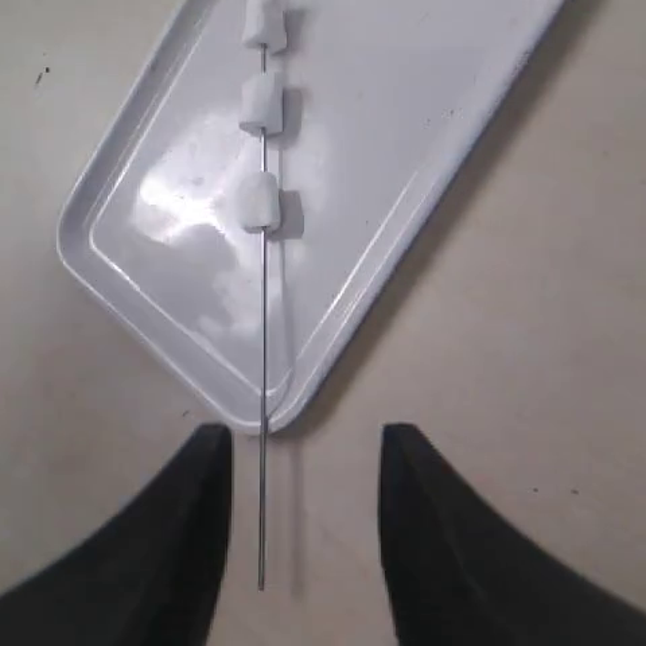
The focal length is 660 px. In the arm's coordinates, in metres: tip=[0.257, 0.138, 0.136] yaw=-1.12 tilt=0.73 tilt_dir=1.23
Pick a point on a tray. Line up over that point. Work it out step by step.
Tray: pixel (397, 84)
Where the gripper would land: (517, 432)
Offset right in the image ≈ -0.051 m
Offset up in the image ≈ 0.152 m
Image right, in the arm's axes = (cos(yaw), sin(yaw)) = (cos(-1.12), sin(-1.12)) = (0.436, -0.900)
Image up, in the arm's axes = (-sin(yaw), cos(yaw)) = (0.900, 0.436)
Move = offset right × image right + offset up × image up = -0.051 × (0.436, -0.900) + 0.152 × (0.900, 0.436) = (0.115, 0.112) m
Goal = tip + move = (0.257, 0.138) + (0.115, 0.112) = (0.372, 0.250) m
Distance to move = √(0.115² + 0.112²) = 0.161 m
Already lined up (within 0.02 m)? 0.161 ≥ 0.02, so no
